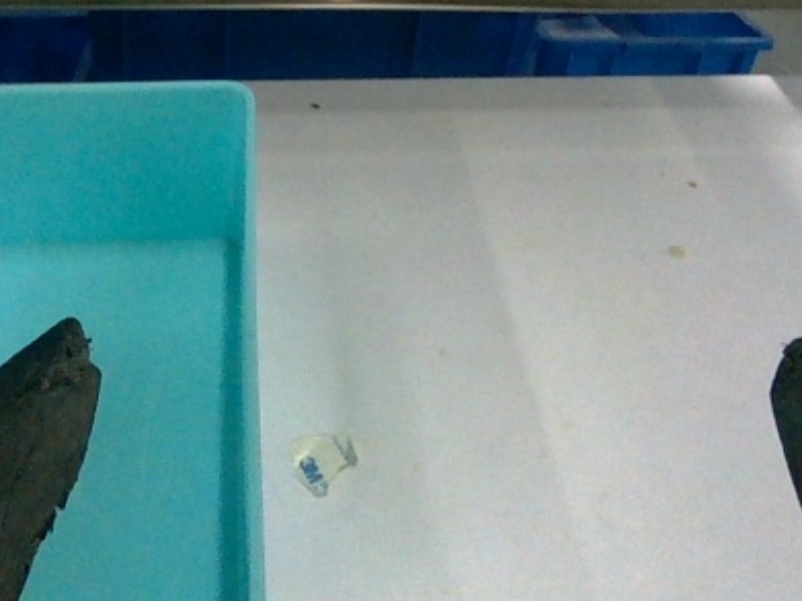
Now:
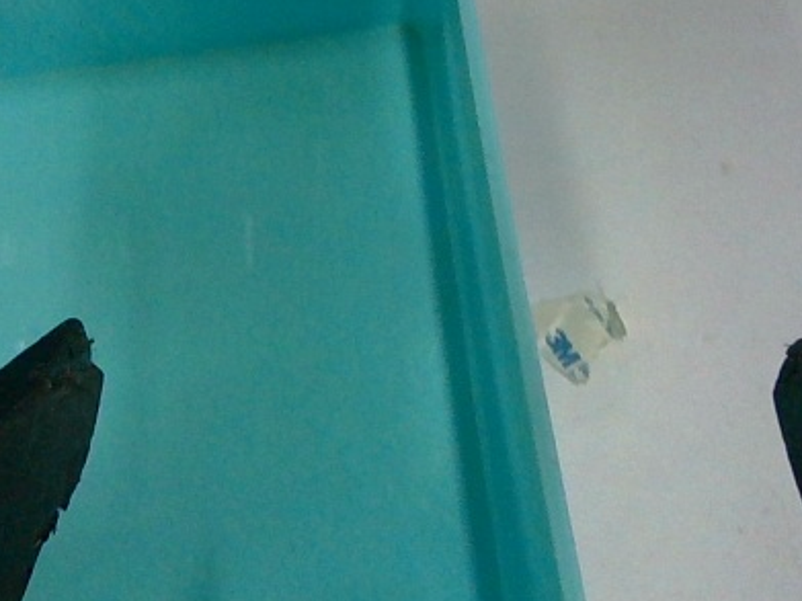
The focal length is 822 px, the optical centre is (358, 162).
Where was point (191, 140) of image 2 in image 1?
[51, 307]
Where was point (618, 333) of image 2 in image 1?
[352, 461]
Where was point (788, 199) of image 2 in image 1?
[483, 376]
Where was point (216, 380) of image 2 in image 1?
hidden
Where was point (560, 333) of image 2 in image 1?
[311, 459]
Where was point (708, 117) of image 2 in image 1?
[434, 319]
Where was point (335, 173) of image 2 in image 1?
[159, 338]
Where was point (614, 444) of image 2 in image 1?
[340, 541]
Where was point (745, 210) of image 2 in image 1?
[453, 381]
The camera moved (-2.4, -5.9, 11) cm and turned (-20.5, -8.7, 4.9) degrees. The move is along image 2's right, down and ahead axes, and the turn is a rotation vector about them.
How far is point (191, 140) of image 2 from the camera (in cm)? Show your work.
Match in image 1: (51, 307)
Lens distortion: small
Corrected for the turn = (51, 307) rotated by (20.5, 8.7, -4.9) degrees = (189, 29)
Parallax in y = 29 - 140 = -111 px
Pixels from centre = 29 - 162 = -133 px
Depth = (focal length * move down - pixels from centre * move ahead) / parallax = (822 * (-5.9) - (-133) * 11) / (-111) = (-4849.8 - (-1463)) / (-111) = -3386.8 / (-111) = 30.5 cm
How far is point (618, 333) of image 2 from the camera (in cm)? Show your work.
Match in image 1: (352, 461)
Lens distortion: small
Corrected for the turn = (352, 461) rotated by (20.5, 8.7, -4.9) degrees = (488, 150)
Parallax in y = 150 - 333 = -183 px
Pixels from centre = 150 - 162 = -12 px
Depth = (focal length * move down - pixels from centre * move ahead) / parallax = (822 * (-5.9) - (-12) * 11) / (-183) = (-4849.8 - (-132)) / (-183) = -4717.8 / (-183) = 25.8 cm
